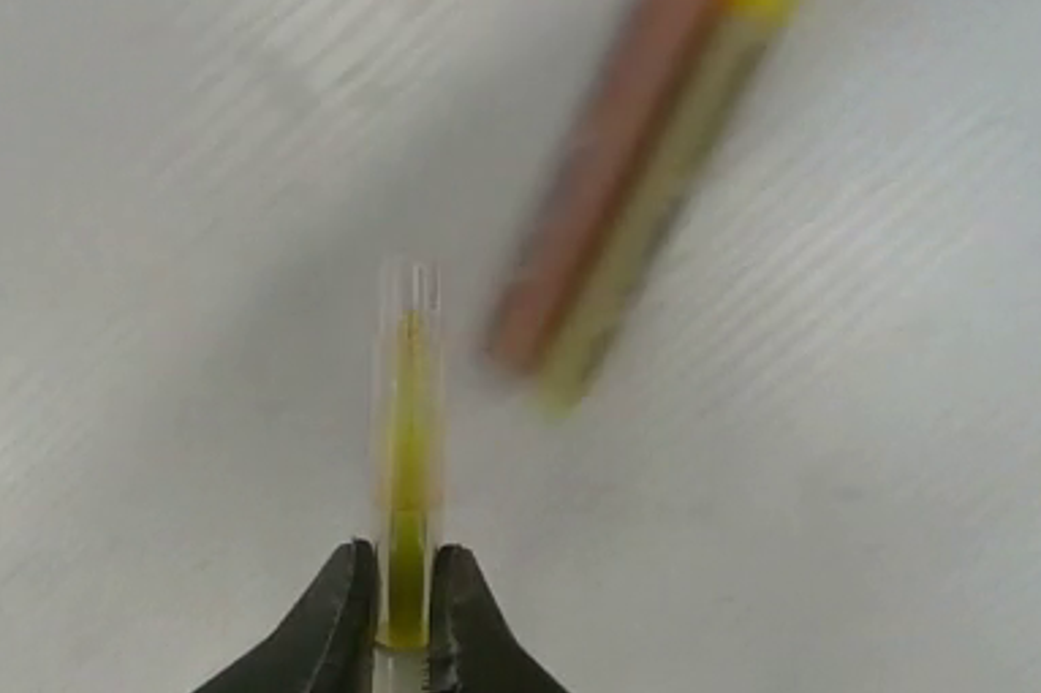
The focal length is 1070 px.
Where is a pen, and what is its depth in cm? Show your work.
Position in the image: (678, 6)
Edges: (608, 60), (674, 91)
Size in the image = √((674 − 608)² + (91 − 60)²) = 73 px
True size ≈ 1.3 cm
Depth = focal length × true size ÷ size in the image = 1070 × 1.3 ÷ 73 = 19.1 cm
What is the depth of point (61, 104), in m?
0.19
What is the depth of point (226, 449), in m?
0.22
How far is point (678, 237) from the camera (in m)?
0.20
